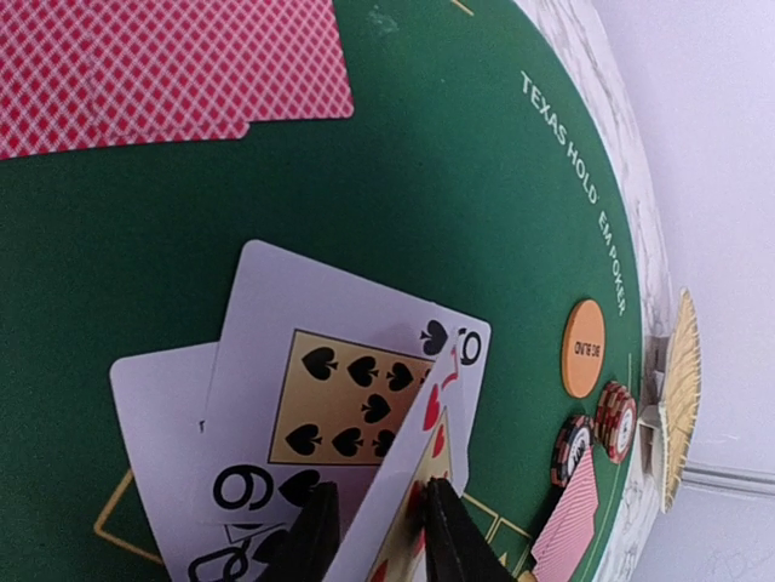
Which wording, farther from or closer to, turns 'the orange button at (585,330) is ___ the lens than the card at (327,351)' into a correct statement?
=> farther from
Would tapping the orange button at (585,330) from the left move it closer to the middle of the image?
=> no
In the camera image, with column numbers increasing rightward, does the orange button at (585,330) have a larger or smaller column number than the gripper?
=> larger
If the camera faces along -z, as in OpenGL, which would have the larger z coordinate, the orange button at (585,330) or the card at (327,351)?
=> the card
